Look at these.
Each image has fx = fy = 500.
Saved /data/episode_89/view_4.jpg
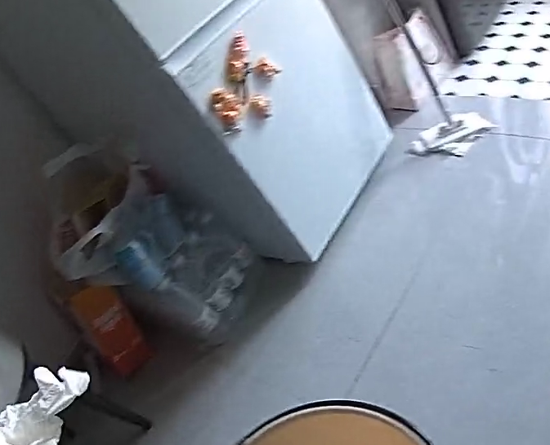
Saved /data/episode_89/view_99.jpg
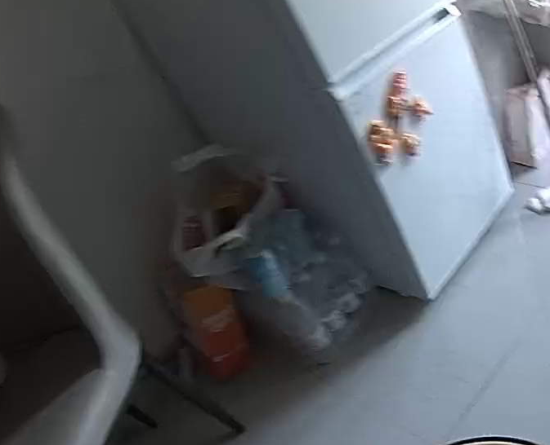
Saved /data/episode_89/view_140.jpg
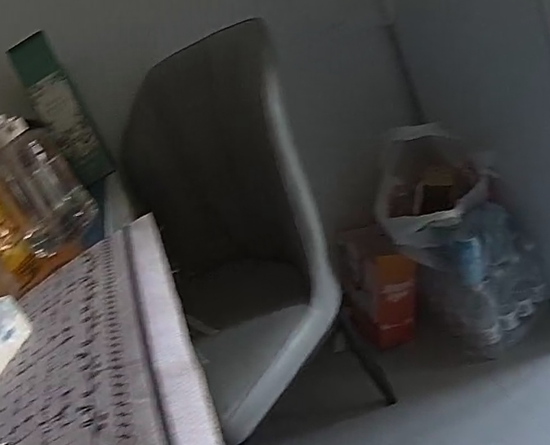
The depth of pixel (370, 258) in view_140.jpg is 46.9 inches.
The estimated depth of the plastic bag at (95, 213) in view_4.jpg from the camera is 43.5 inches.
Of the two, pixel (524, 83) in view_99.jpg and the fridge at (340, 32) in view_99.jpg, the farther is pixel (524, 83) in view_99.jpg.
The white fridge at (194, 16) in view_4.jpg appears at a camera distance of 33.5 inches.
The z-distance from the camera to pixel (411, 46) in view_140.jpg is 45.5 inches.
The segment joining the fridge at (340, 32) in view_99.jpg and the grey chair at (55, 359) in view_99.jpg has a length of 32.3 inches.
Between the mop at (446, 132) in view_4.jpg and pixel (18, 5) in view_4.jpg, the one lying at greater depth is the mop at (446, 132) in view_4.jpg.
